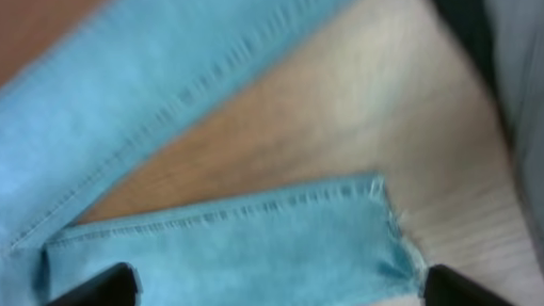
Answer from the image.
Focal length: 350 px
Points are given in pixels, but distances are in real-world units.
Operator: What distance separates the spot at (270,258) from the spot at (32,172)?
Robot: 398 mm.
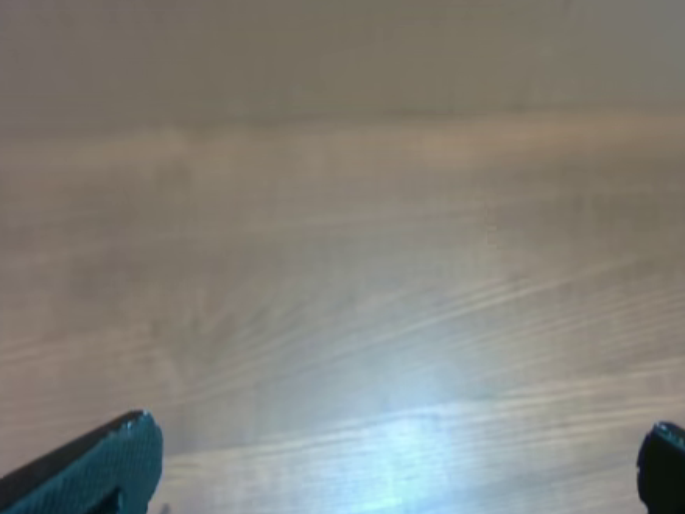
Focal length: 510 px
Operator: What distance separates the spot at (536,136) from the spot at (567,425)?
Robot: 382 mm.
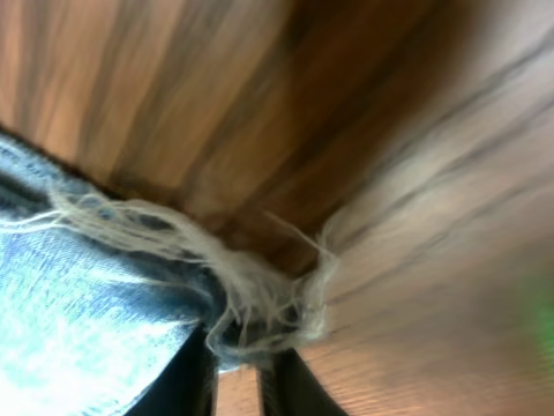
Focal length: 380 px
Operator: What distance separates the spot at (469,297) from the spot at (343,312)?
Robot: 26 mm.
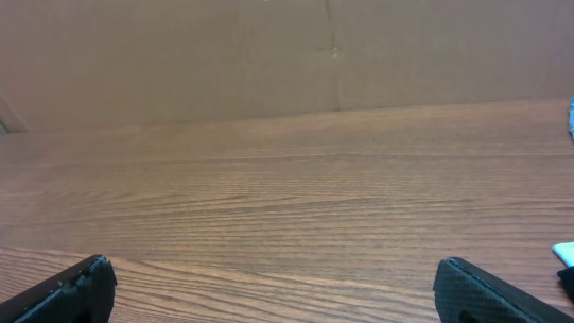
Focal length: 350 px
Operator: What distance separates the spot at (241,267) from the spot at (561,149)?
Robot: 399 mm.
